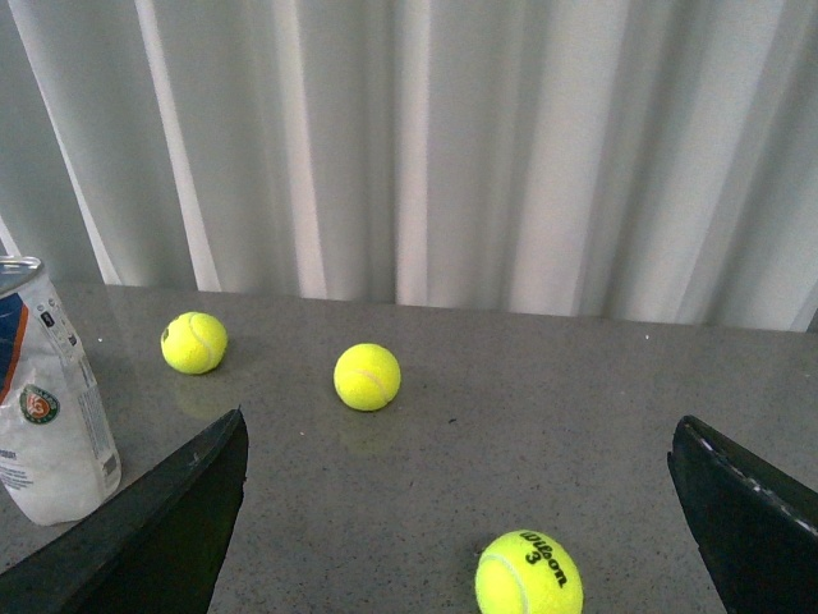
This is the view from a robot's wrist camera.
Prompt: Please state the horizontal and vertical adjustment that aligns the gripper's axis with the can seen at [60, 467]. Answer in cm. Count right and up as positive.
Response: [-26.0, -20.9]

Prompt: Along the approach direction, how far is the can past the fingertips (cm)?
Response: 18.2

